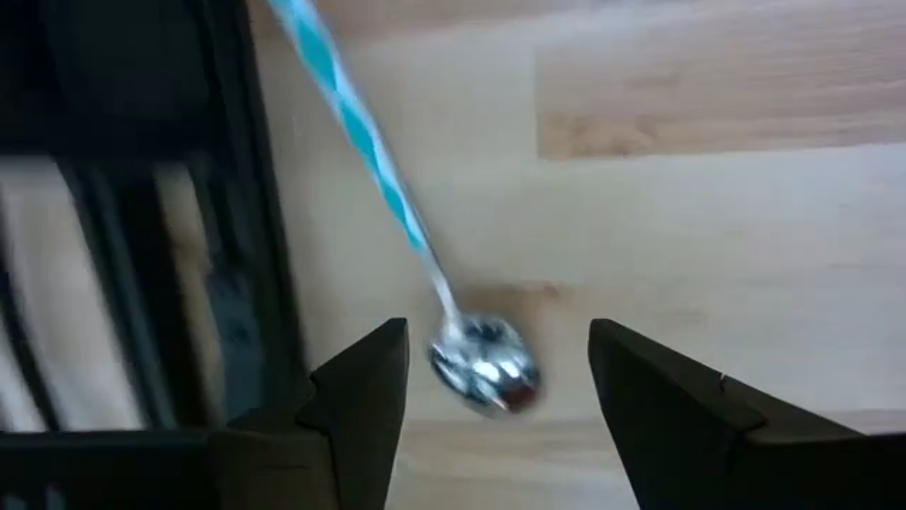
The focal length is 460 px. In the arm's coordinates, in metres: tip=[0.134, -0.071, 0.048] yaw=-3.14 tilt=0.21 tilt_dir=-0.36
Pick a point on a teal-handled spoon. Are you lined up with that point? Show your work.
Teal-handled spoon: at (484, 363)
Going straight down, the gripper lands at: (519, 267)
Error right in the picture ≈ -0.011 m
Error up in the picture ≈ -0.036 m
Picture right, in the arm's axes = (cos(yaw), sin(yaw)) = (cos(-3.14), sin(-3.14)) = (-1.000, -0.002)
Picture up, in the arm's axes = (-sin(yaw), cos(yaw)) = (0.002, -1.000)
Move = error right * picture right + error up * picture up = -0.011 * (-1.000, -0.002) + (-0.036) * (0.002, -1.000) = (0.011, 0.036) m
Target = tip + move = (0.134, -0.071) + (0.011, 0.036) = (0.145, -0.035) m
Length of the move = sqrt(0.011^2 + 0.036^2) = 0.038 m
Lined up (within 0.02 m)? 0.038 >= 0.02, so no
